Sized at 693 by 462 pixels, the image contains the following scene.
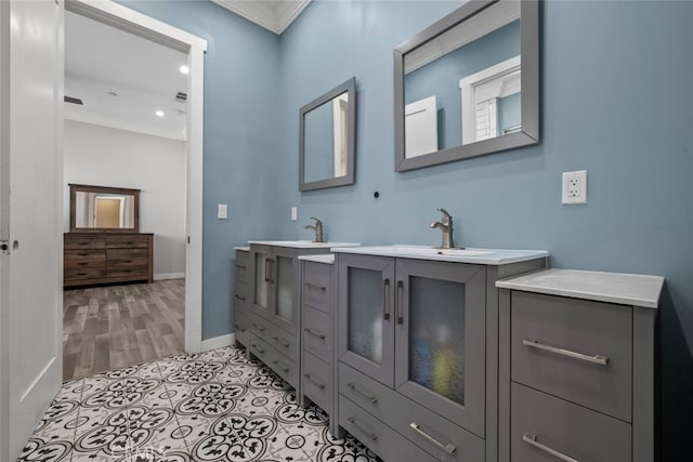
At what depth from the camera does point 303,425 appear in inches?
57.6

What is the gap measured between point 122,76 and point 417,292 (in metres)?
4.55

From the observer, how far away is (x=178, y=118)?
5.08m

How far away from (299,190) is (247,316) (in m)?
1.09

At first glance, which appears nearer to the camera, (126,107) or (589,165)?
(589,165)

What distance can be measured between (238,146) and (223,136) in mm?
142

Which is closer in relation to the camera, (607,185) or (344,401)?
(607,185)

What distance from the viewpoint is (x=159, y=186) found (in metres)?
5.64

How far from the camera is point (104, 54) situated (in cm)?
322

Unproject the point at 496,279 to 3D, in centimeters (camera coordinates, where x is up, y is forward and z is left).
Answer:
(-14, 85, -43)

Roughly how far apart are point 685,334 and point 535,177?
2.18 feet

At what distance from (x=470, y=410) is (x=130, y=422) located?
162cm

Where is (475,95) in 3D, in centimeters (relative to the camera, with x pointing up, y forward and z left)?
(63, 139, -60)

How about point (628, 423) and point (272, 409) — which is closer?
point (628, 423)

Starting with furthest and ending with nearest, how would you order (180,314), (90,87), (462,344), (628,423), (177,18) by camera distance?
(90,87)
(180,314)
(177,18)
(462,344)
(628,423)

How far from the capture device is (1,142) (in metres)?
1.14

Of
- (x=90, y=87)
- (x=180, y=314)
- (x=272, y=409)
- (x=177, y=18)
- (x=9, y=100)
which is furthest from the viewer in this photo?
(x=90, y=87)

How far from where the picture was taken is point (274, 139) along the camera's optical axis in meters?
2.82

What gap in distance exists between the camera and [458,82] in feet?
4.78

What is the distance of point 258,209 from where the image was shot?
2717 millimetres

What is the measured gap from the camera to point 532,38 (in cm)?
118

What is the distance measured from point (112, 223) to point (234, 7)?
4368mm

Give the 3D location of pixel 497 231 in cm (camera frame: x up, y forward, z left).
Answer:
(0, 130, -66)
